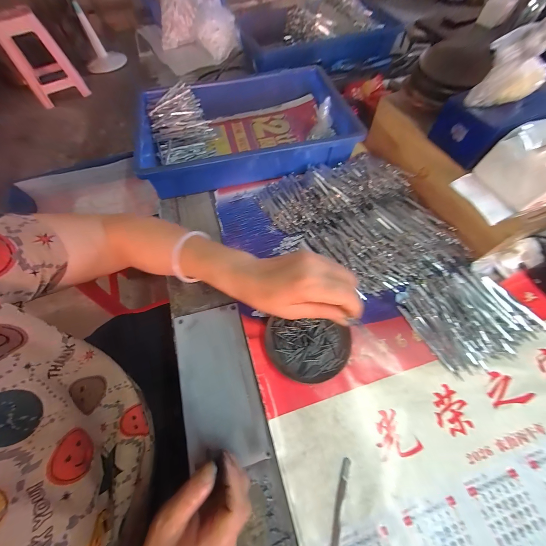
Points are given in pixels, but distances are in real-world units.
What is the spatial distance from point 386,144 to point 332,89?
0.786 feet

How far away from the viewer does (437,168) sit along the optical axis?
0.396 m

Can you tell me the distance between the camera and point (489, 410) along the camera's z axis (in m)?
0.295

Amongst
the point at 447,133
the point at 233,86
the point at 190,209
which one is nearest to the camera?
the point at 447,133

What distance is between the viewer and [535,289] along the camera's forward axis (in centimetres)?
36.4

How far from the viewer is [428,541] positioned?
0.240m

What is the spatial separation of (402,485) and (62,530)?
0.332 meters

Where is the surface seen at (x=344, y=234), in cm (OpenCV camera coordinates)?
(12.1, -6.6, 39.7)

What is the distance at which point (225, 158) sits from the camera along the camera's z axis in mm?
413

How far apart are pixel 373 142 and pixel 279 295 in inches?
19.07

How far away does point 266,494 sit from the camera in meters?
0.259

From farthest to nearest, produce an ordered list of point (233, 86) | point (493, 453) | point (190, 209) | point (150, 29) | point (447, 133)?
point (150, 29) > point (233, 86) > point (190, 209) > point (447, 133) > point (493, 453)

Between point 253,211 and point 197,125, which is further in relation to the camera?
point 197,125

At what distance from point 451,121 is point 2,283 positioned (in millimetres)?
560

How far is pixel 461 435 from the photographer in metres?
0.283

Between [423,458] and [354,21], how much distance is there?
105.8cm

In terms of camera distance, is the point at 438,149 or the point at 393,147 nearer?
the point at 438,149

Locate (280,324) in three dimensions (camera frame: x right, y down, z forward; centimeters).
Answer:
(1.0, 7.4, 33.5)

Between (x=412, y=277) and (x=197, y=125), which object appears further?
(x=197, y=125)

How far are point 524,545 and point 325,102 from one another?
69.8cm

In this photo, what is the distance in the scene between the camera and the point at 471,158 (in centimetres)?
34.1

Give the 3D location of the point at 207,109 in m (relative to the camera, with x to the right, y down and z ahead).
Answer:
(-0.164, -0.412, 0.589)

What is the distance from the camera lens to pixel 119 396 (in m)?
0.323
